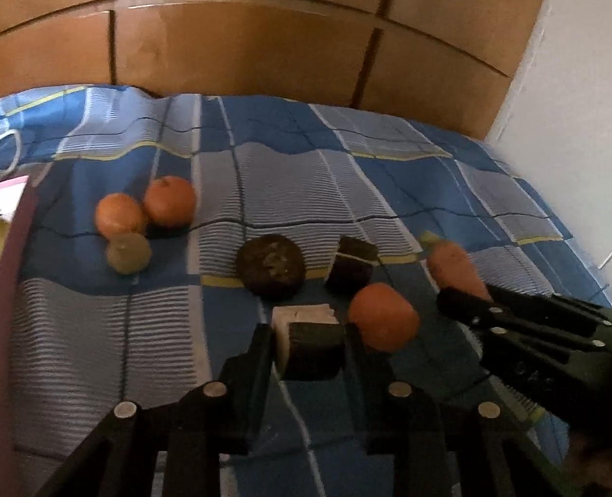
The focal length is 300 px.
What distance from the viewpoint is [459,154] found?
0.41 meters

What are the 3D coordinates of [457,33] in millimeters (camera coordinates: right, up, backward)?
(281, 400, -395)

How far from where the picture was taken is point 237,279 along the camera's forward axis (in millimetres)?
181

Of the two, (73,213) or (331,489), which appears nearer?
(331,489)

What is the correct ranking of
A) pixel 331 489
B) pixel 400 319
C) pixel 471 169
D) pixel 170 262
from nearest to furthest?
pixel 331 489 → pixel 400 319 → pixel 170 262 → pixel 471 169

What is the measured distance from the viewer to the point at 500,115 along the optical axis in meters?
0.56

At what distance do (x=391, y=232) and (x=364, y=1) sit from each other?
1.227ft

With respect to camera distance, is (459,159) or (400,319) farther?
(459,159)

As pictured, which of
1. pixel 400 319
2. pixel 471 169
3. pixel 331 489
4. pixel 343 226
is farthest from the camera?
pixel 471 169

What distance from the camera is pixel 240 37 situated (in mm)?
339

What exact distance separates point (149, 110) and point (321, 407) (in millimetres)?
337

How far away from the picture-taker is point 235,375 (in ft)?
0.28

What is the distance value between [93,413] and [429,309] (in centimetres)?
21.2

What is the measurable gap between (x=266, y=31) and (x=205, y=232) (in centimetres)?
33.2

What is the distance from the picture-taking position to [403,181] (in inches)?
12.29

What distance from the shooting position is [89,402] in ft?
0.32

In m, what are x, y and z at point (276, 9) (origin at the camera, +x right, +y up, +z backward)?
(-0.041, 0.337, -0.320)

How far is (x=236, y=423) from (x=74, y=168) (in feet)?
0.92

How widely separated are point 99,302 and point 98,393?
6.1 centimetres

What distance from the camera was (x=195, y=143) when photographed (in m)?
0.28

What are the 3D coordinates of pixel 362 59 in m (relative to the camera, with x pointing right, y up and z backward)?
(0.093, 0.309, -0.413)

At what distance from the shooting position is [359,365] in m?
0.09
